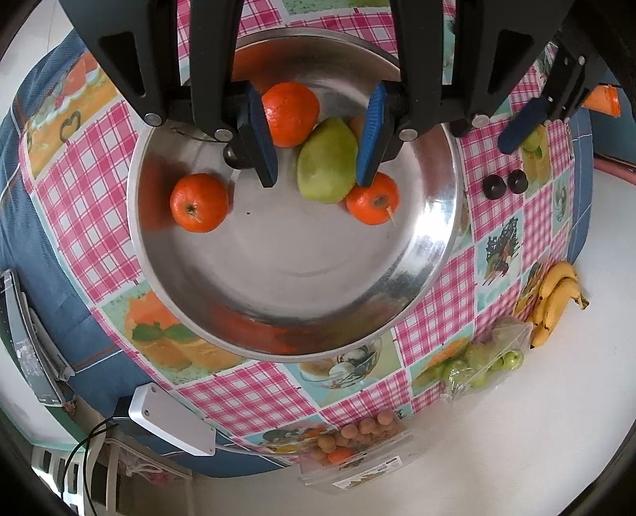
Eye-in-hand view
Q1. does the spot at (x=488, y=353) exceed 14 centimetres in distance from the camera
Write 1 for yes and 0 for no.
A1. 1

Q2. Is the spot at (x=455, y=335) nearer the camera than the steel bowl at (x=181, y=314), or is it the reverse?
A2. steel bowl at (x=181, y=314)

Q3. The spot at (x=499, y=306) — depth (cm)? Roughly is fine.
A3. 29

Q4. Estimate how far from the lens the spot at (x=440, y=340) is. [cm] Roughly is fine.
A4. 27

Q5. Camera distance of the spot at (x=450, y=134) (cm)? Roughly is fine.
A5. 15

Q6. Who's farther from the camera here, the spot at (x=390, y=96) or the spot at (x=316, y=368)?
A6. spot at (x=316, y=368)

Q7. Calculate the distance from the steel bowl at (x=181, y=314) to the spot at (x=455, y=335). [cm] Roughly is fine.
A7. 32

